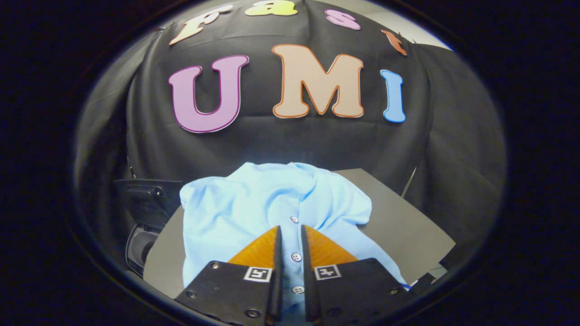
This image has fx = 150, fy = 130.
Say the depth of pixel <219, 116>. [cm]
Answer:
41 cm
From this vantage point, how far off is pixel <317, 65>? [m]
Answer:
0.35 m
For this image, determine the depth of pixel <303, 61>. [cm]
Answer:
34 cm
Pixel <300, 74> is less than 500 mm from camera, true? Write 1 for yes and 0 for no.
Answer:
1
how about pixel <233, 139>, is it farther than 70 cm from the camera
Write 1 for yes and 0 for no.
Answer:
0
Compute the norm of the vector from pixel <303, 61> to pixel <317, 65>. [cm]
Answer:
4 cm
